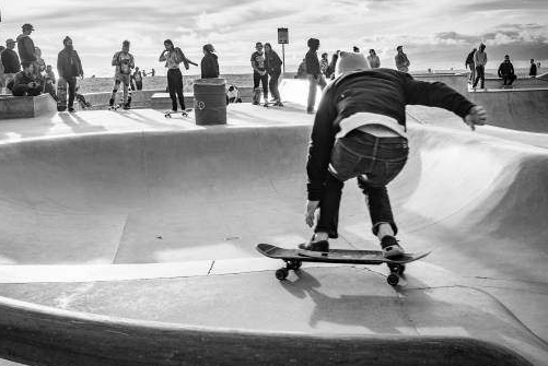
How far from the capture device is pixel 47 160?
8927 mm

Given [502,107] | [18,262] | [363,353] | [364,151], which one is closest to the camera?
[363,353]

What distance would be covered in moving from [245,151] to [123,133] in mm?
2098

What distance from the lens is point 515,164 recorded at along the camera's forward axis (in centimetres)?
634

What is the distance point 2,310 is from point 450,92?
11.2 feet

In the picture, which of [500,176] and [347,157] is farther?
[500,176]

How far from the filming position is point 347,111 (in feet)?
12.2

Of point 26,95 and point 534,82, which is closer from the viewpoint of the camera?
point 26,95

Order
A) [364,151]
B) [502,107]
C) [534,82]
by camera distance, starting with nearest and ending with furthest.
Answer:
[364,151]
[502,107]
[534,82]

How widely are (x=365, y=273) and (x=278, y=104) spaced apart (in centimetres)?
1315

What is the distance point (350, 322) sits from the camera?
314 cm

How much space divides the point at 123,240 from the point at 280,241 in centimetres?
189

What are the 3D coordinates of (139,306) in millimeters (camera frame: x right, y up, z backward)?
(-743, -682, -3230)

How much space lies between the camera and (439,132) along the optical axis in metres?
8.70

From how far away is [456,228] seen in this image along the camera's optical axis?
622 centimetres

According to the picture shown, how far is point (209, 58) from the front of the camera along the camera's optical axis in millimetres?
14549

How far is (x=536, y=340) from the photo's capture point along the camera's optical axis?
308 centimetres

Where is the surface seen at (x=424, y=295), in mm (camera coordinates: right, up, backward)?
(915, -683, -3559)

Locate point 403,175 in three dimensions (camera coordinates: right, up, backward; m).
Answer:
(1.88, 0.11, -8.55)

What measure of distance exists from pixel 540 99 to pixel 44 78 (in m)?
16.0

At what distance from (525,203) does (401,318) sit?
3271 millimetres

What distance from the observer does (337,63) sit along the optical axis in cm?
415

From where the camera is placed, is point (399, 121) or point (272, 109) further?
point (272, 109)
